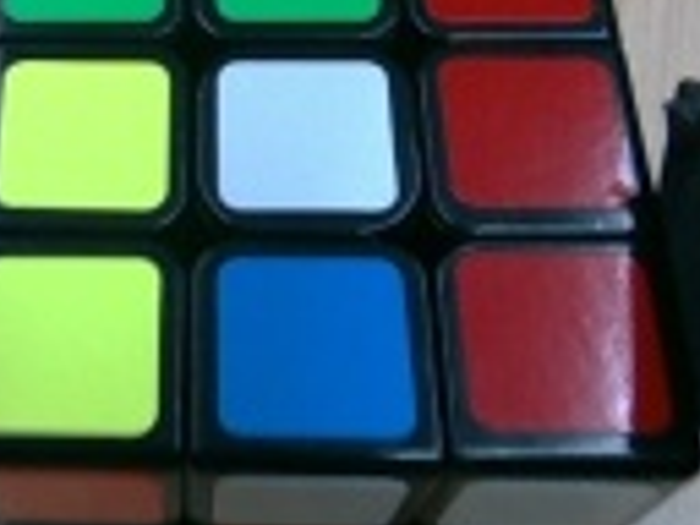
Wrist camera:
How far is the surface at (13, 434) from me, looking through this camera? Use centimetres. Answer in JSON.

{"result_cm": 7.8}

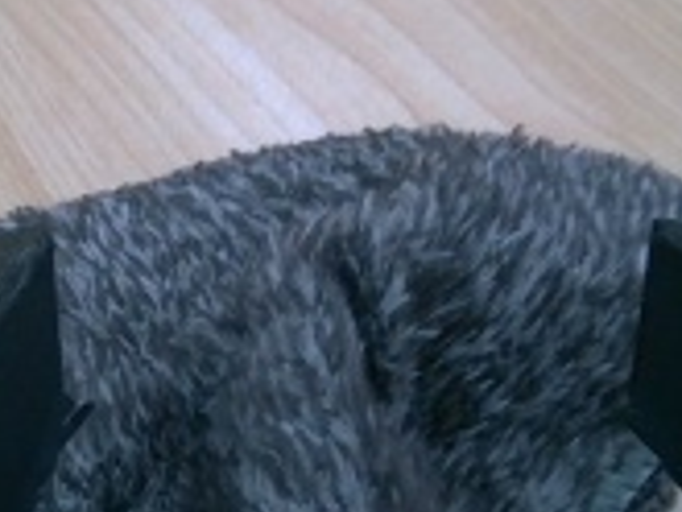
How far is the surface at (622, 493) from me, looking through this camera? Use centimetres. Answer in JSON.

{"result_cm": 12.2}

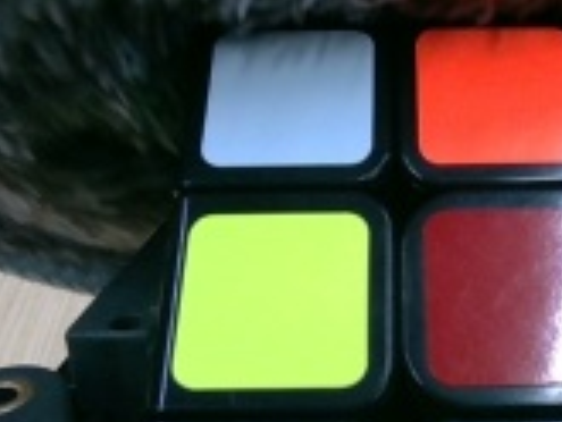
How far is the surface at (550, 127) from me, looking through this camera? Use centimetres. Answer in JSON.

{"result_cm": 7.6}

